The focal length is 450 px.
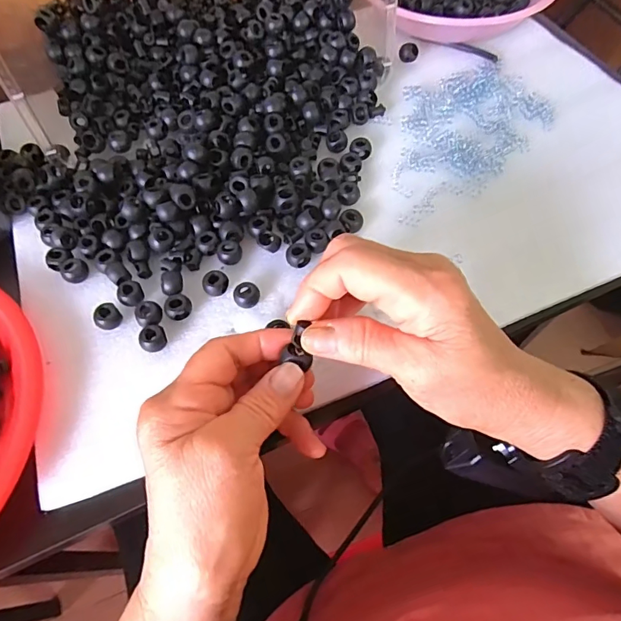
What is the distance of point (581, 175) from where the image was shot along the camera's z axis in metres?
0.372

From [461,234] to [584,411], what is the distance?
15.8 centimetres

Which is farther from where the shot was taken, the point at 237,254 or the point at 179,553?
the point at 237,254

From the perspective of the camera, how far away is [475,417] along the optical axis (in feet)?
0.700

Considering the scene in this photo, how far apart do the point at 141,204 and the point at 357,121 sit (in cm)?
19.3

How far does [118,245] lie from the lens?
325mm

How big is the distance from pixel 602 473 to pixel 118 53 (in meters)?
0.466

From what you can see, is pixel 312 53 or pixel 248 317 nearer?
pixel 248 317

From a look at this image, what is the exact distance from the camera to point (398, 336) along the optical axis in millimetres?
212

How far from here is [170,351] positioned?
29.6cm

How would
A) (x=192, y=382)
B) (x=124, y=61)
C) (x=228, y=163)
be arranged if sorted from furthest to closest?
(x=124, y=61)
(x=228, y=163)
(x=192, y=382)

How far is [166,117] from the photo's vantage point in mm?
374

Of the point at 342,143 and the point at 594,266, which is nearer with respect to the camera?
the point at 594,266

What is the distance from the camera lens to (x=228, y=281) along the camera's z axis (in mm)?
318

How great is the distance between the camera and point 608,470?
0.742 feet

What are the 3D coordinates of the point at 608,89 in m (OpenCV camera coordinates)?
(0.261, -0.193, 0.395)

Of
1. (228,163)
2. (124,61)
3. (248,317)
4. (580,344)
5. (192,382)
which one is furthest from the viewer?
(580,344)

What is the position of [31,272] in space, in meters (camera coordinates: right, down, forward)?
(-0.206, -0.028, 0.334)

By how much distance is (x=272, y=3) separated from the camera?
1.345 feet

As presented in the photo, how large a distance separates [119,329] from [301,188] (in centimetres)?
16.5

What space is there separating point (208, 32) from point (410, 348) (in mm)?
344

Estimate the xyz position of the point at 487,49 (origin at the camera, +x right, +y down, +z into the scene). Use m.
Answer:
(0.170, -0.250, 0.432)

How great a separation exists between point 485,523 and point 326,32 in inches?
18.31
